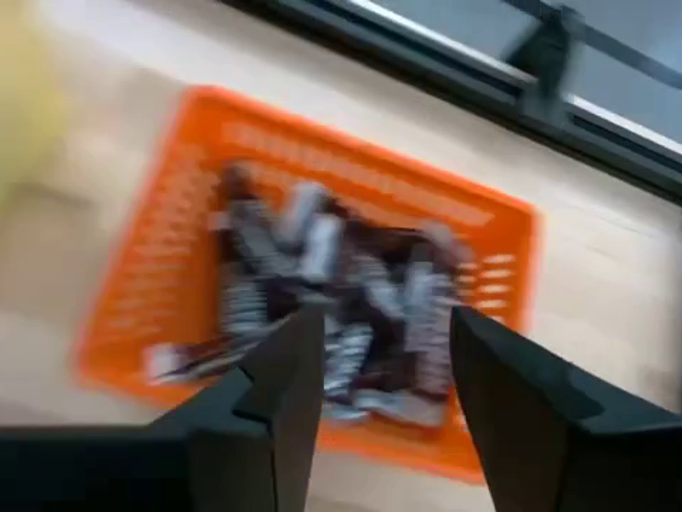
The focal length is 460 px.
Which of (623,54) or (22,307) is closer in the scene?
(22,307)

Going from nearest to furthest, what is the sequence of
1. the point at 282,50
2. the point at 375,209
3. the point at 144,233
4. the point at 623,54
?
the point at 144,233, the point at 375,209, the point at 282,50, the point at 623,54

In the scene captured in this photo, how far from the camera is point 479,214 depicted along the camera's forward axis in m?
0.202

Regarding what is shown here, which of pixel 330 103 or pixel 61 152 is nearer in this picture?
pixel 61 152

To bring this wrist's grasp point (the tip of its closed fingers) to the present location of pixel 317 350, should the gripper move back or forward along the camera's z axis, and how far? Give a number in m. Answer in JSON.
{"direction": "back", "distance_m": 0.021}

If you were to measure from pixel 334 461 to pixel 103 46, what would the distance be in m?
0.231

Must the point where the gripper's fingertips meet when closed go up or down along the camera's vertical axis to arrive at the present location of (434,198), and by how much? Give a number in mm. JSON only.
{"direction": "up", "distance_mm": 44}

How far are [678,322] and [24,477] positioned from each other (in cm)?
31.9

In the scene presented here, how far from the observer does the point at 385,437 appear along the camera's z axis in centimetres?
17.2

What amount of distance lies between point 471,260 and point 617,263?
4.38 inches

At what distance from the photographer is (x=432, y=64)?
250 mm

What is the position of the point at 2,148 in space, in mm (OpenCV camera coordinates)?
(-151, -48, 208)

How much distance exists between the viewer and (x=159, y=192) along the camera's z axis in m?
0.167

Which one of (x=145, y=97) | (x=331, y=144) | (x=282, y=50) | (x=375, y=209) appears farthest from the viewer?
(x=282, y=50)

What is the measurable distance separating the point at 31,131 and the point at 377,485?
8.81 inches

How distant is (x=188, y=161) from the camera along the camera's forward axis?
0.591 feet

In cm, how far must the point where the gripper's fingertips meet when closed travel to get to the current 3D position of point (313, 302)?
8.3

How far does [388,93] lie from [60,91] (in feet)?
0.543

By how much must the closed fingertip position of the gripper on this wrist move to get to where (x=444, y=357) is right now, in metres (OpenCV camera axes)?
(0.030, 0.025, 0.088)

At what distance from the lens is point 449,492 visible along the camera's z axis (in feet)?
0.712

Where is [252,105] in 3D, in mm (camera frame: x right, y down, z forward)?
(-34, -58, 179)

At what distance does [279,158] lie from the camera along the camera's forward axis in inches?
7.79

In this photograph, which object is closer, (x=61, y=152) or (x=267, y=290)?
(x=267, y=290)

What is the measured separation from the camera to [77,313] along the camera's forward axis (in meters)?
0.204

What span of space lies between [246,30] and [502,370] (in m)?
0.236

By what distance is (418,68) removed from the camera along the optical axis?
0.250 metres

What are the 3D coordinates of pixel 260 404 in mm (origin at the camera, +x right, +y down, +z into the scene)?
(-11, 20, 63)
